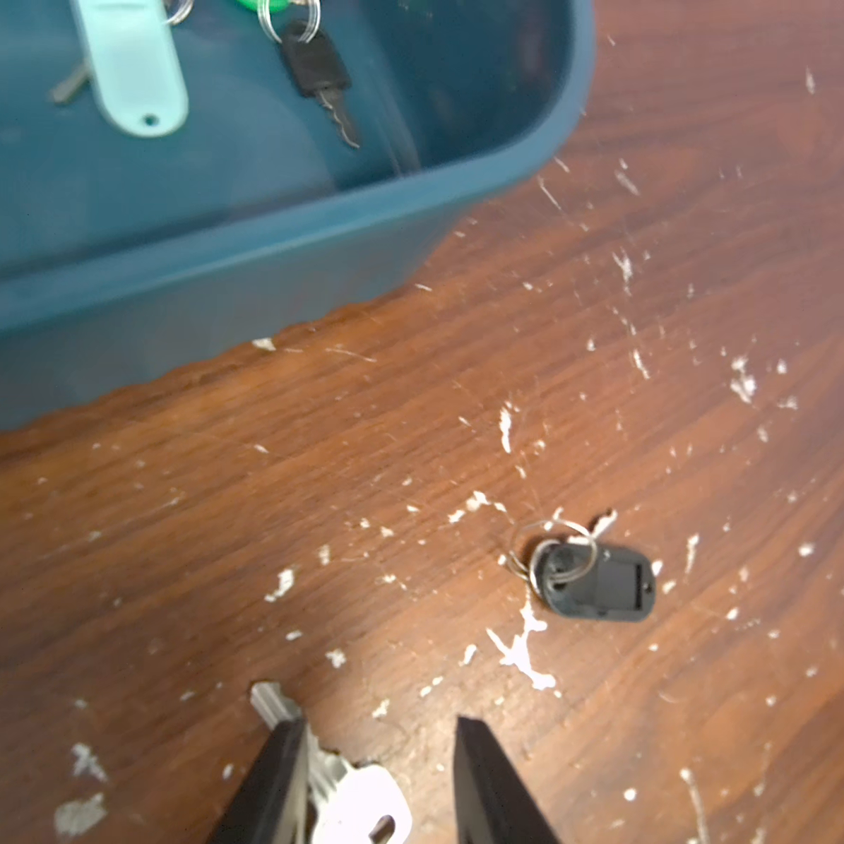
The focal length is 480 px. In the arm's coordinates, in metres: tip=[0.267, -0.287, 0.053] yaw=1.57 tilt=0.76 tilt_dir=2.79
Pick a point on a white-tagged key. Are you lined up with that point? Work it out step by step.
White-tagged key: at (357, 800)
Spot straight below the gripper: (329, 682)
Error right in the picture ≈ 0.007 m
Error up in the picture ≈ -0.026 m
Picture right, in the arm's axes = (cos(yaw), sin(yaw)) = (cos(1.57), sin(1.57)) = (0.001, 1.000)
Picture up, in the arm's axes = (-sin(yaw), cos(yaw)) = (-1.000, 0.001)
Move = error right × picture right + error up × picture up = 0.007 × (0.001, 1.000) + (-0.026) × (-1.000, 0.001) = (0.026, 0.007) m
Goal = tip + move = (0.267, -0.287) + (0.026, 0.007) = (0.293, -0.280) m
Length of the move = √(0.026² + 0.007²) = 0.027 m
Lined up (within 0.02 m)? 0.027 ≥ 0.02, so no
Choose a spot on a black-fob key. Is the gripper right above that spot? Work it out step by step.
Black-fob key: at (598, 583)
Spot straight below the gripper: (329, 682)
Error right in the picture ≈ 0.091 m
Error up in the picture ≈ 0.023 m
Picture right, in the arm's axes = (cos(yaw), sin(yaw)) = (cos(1.57), sin(1.57)) = (0.001, 1.000)
Picture up, in the arm's axes = (-sin(yaw), cos(yaw)) = (-1.000, 0.001)
Move = error right × picture right + error up × picture up = 0.091 × (0.001, 1.000) + 0.023 × (-1.000, 0.001) = (-0.023, 0.091) m
Goal = tip + move = (0.267, -0.287) + (-0.023, 0.091) = (0.244, -0.196) m
Length of the move = √((-0.023)² + 0.091²) = 0.094 m
Lined up (within 0.02 m)? 0.094 ≥ 0.02, so no
